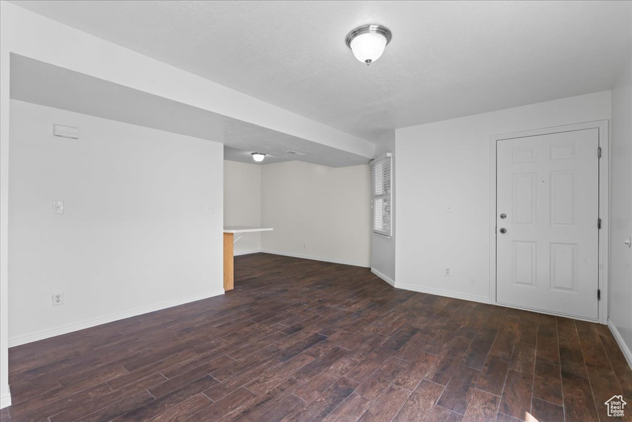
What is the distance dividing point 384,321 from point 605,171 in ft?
9.51

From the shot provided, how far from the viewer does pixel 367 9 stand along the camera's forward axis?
1.84 metres

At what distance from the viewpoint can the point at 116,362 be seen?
2412 mm

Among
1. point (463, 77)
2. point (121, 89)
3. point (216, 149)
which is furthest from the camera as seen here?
point (216, 149)

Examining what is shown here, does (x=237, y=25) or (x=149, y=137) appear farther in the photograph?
(x=149, y=137)

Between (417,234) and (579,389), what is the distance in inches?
102

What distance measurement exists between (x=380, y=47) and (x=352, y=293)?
3.33 meters

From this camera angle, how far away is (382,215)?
17.5 feet

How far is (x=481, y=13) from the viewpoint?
188 centimetres

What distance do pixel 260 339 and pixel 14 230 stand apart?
2.44 meters

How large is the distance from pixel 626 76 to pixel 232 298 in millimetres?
4840

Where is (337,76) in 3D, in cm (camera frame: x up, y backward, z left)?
(127, -279, -21)

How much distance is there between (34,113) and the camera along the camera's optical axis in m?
2.76

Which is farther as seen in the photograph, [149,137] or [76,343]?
[149,137]

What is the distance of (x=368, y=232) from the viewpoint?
6270 mm

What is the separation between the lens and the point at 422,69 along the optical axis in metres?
2.64

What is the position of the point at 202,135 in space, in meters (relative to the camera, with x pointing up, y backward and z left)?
(1.00, -3.88, 1.51)

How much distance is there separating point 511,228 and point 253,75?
140 inches

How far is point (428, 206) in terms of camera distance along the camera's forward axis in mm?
4340

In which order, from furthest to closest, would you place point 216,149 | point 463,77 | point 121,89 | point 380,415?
point 216,149
point 463,77
point 121,89
point 380,415

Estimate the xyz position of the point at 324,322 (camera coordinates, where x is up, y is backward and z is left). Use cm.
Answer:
(-124, -327, -10)

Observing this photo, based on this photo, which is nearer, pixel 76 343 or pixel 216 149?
pixel 76 343

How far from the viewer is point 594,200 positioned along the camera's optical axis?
3252 millimetres
